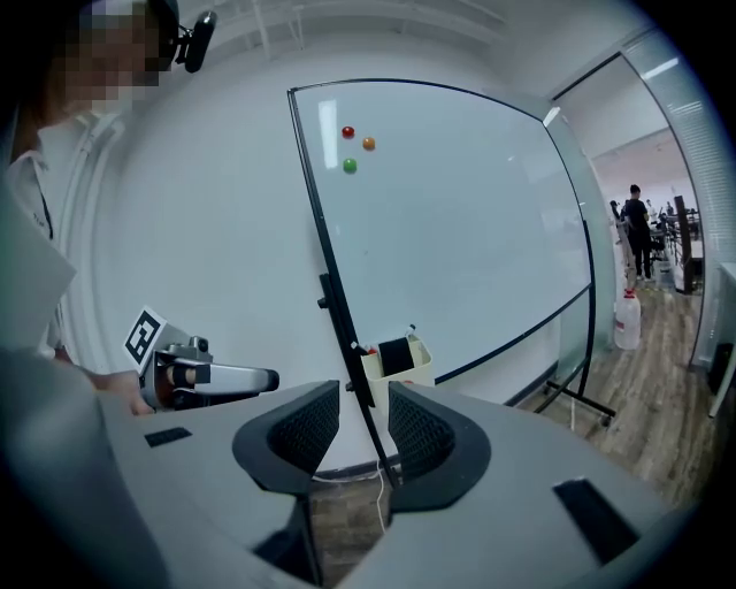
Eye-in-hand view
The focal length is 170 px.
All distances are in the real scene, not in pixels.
Q: How far is pixel <342, 350> from pixel <252, 276>?
A: The distance separating pixel <342, 350> and pixel <252, 276> is roughly 250 mm.
Q: Let me know the depth of pixel <342, 350>.
A: The estimated depth of pixel <342, 350> from the camera is 352 mm.
Q: Which is the far one, pixel <507, 228> or pixel <373, 454>?
A: Measured from the camera, the farther of pixel <507, 228> and pixel <373, 454> is pixel <373, 454>.
